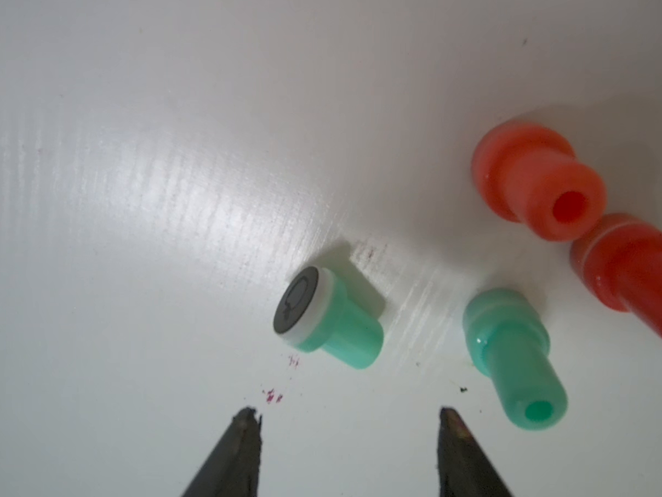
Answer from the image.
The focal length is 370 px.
If the right side of the image is trimmed away right up to the gripper, is the round red plastic cap at (534, 184) removed?
Answer:
yes
If the gripper moved sideways into the round red plastic cap at (534, 184), which side of the gripper, right or left, would lead into the contact, as the camera sees it?
Answer:
right
